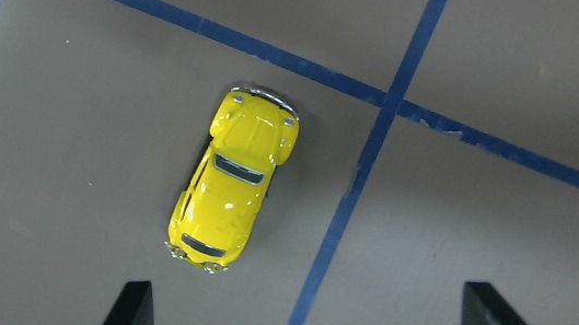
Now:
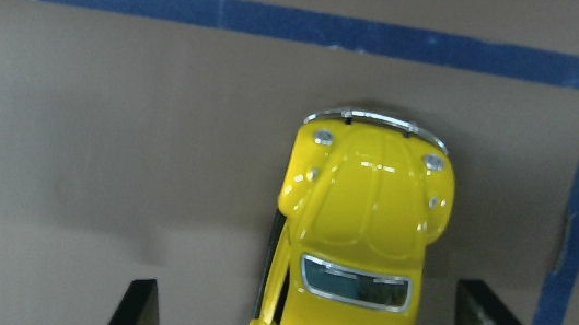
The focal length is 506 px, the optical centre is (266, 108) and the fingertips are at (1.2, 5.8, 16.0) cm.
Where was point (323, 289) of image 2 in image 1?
[223, 169]
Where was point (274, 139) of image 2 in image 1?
[214, 95]
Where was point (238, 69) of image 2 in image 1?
[203, 56]
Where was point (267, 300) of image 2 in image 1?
[194, 176]
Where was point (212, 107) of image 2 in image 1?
[185, 73]
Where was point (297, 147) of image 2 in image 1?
[224, 101]
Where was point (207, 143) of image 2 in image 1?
[179, 91]
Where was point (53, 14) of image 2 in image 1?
[111, 6]
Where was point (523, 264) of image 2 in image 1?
[329, 188]
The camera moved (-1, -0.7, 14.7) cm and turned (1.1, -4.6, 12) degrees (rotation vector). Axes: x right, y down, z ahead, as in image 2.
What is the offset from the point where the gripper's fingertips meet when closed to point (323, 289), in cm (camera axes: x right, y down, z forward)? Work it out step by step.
Match in image 1: (223, 169)
Lens distortion: small
With the camera's turn undone = (223, 169) rotated by (-1.1, 4.6, -12) degrees = (278, 182)
Parallax in y = 182 − 289 = -107 px
Pixels from centre = 182 − 108 = 74 px
Depth = (focal length × move down − pixels from centre × move ahead) / parallax = (506 × (-0.7) − 74 × 14.7) / (-107) = (-354.2 − 1087.8) / (-107) = -1442 / (-107) = 13.5 cm
Right of the camera = (x − centre x) × depth / focal length = (323 − 266) × 13.5 / 506 = 1.5 cm
Down from the camera = (y − centre y) × depth / focal length = (289 − 108) × 13.5 / 506 = 4.8 cm
Offset = (right, down, depth) − fingertips = (1.5, 4.8, 13.5) − (1.2, 5.8, 16.0) = (0.3, -1.0, -2.5) cm
Between the fingers? maybe
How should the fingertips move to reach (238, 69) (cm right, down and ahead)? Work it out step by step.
Match in image 1: (203, 56)
Lens distortion: small
With the camera's turn undone = (203, 56) rotated by (-1.1, 4.6, -12) degrees = (235, 76)
Parallax in y = 76 − 69 = 7 px, too small to triangulate
Depth ≈ 16.1 cm
Right of the camera = (x − centre x) × depth / focal length = (238 − 266) × 16.1 / 506 = -0.9 cm
Down from the camera = (y − centre y) × depth / focal length = (69 − 108) × 16.1 / 506 = -1.2 cm
Offset = (right, down, depth) − fingertips = (-0.9, -1.2, 16.1) − (1.2, 5.8, 16.0) = (-2.1, -7.0, 0.1) cm
Between the fingers? no
